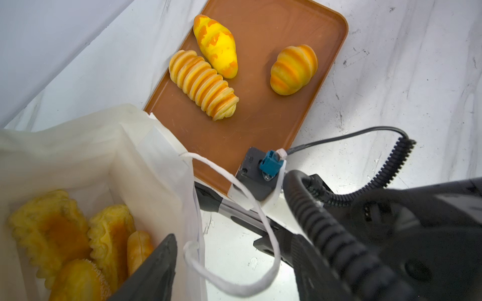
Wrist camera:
Is the orange-brown tray at (x=274, y=125) currently positioned left of the claw?
Answer:
No.
Would moving the white paper bag at (x=104, y=145) left or right bring it to the horizontal centre of the image?
Answer:
Right.
Which is it in the photo: is the striped bun up or down from the orange-brown tray at (x=274, y=125)?
Answer:
Up.
So in this shot, is the striped bun right or left of the white paper bag at (x=104, y=145)?
Answer:
Right.
Straight-line from the fingertips, is the yellow roll at (x=216, y=45) further than 0.5 m away?
Answer:
No.
Does the ridged long roll at (x=203, y=84) appear to the left or to the right of the white paper bag at (x=104, y=145) in the frame?
Answer:
Right.
